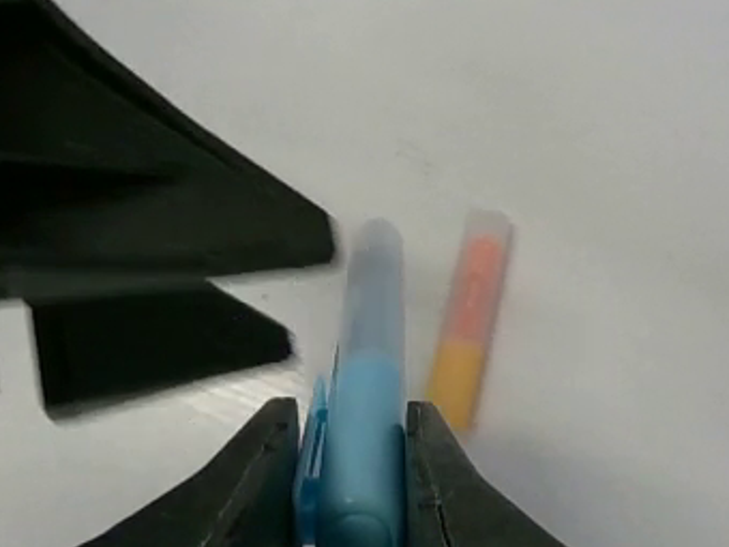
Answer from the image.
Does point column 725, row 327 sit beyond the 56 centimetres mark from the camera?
no
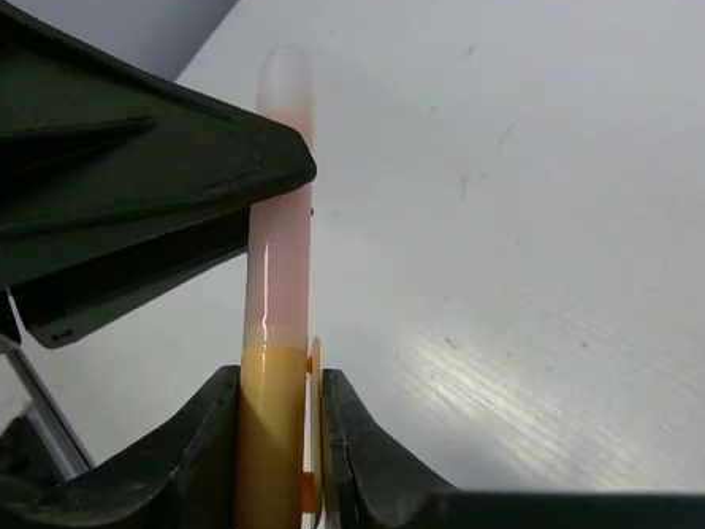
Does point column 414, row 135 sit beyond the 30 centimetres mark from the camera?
yes
